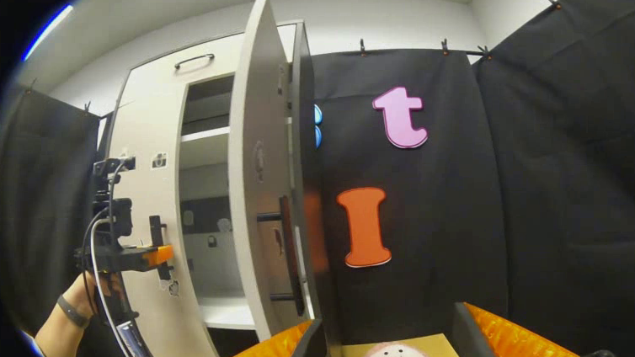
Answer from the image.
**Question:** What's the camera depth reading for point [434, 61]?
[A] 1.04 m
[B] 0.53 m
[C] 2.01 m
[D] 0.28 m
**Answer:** A

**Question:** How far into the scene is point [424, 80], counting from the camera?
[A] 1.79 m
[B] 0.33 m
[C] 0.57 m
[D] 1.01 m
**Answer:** D

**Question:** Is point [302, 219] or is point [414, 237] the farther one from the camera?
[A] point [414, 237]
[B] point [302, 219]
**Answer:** A

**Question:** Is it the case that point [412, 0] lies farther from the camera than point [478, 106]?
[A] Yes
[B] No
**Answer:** A

